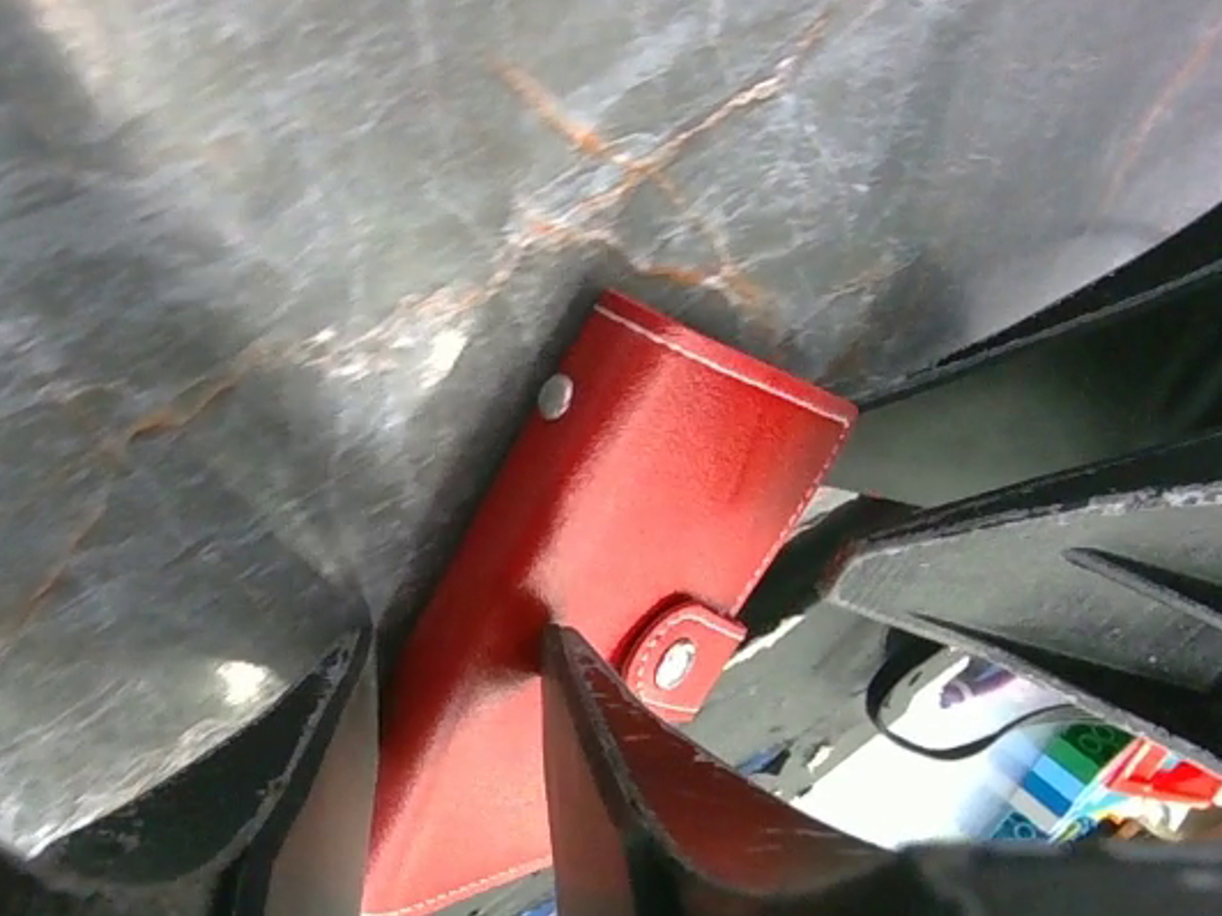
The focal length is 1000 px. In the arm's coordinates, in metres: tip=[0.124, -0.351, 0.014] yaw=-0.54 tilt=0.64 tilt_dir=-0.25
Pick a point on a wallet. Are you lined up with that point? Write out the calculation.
Wallet: at (673, 449)
Where the gripper would land if lowered vertically: (456, 651)
Gap right in the picture ≈ 0.034 m
Gap up in the picture ≈ 0.026 m
Picture right, in the arm's axes = (cos(yaw), sin(yaw)) = (cos(-0.54), sin(-0.54)) = (0.858, -0.514)
Picture up, in the arm's axes = (-sin(yaw), cos(yaw)) = (0.514, 0.858)
Move = gap right · picture right + gap up · picture up = 0.034 · (0.858, -0.514) + 0.026 · (0.514, 0.858) = (0.043, 0.005) m
Goal = tip + move = (0.124, -0.351) + (0.043, 0.005) = (0.167, -0.346) m
Distance to move = √(0.043² + 0.005²) = 0.043 m
Lined up (within 0.02 m)? 0.043 ≥ 0.02, so no
